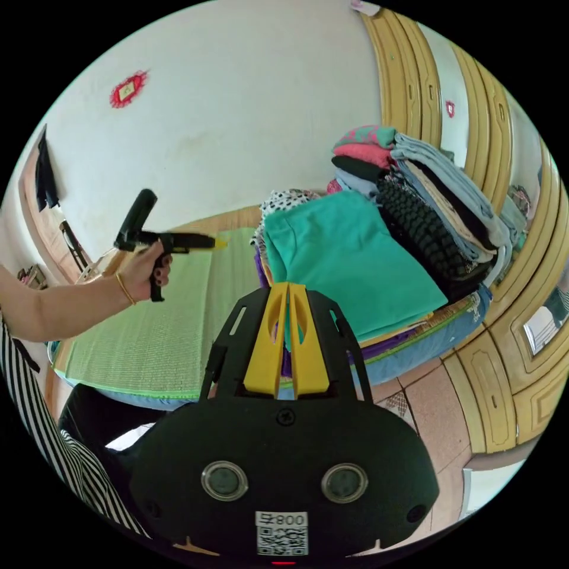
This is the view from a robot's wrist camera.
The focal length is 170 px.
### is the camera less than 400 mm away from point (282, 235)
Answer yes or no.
No

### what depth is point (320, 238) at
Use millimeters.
About 512 mm

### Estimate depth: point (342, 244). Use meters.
About 0.496 m

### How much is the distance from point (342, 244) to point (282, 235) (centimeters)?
About 19.7 cm

